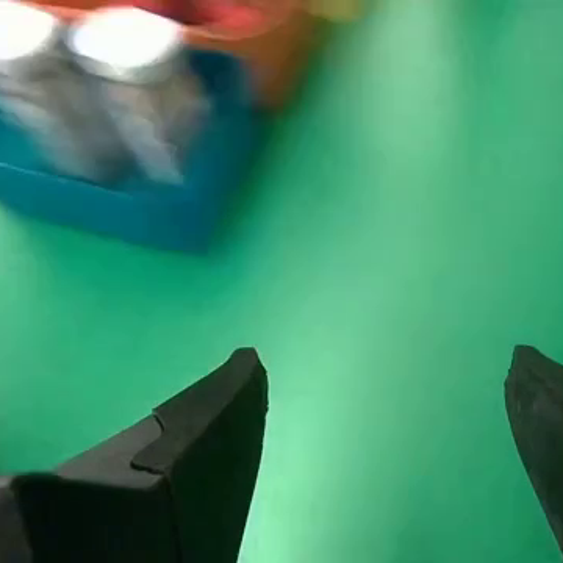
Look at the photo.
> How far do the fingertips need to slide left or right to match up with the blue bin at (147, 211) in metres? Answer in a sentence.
Laterally, the blue bin lies away from the gripper tips by 0.117 m to the left.
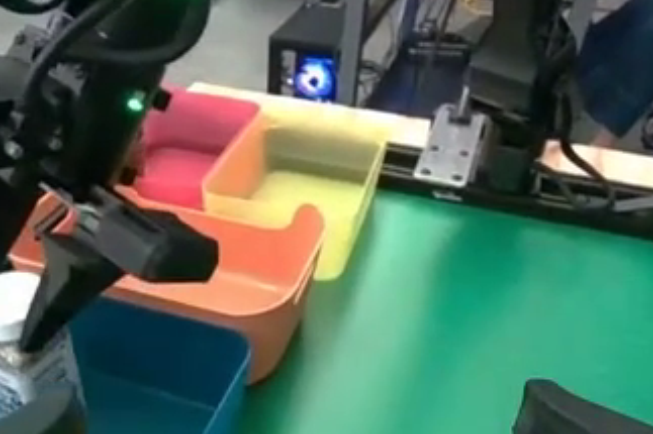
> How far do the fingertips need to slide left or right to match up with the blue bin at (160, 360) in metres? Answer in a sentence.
Laterally, the blue bin lies away from the gripper tips by 0.063 m to the left.
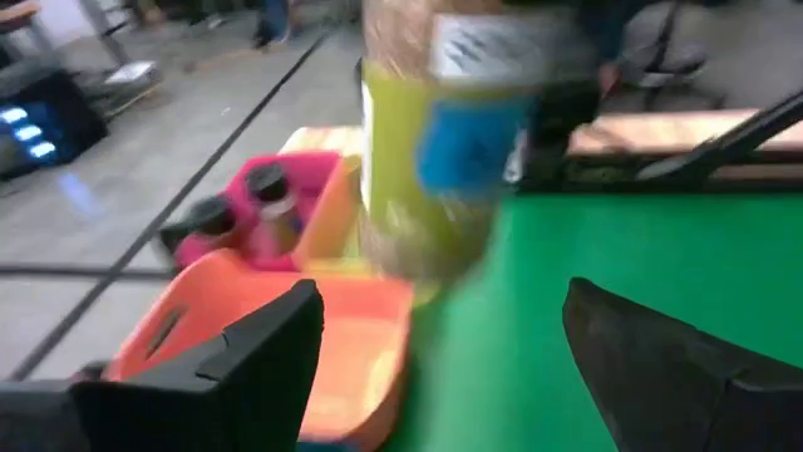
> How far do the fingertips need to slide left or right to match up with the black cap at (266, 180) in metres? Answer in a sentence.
Laterally, the black cap at (266, 180) lies away from the gripper tips by 0.148 m to the left.
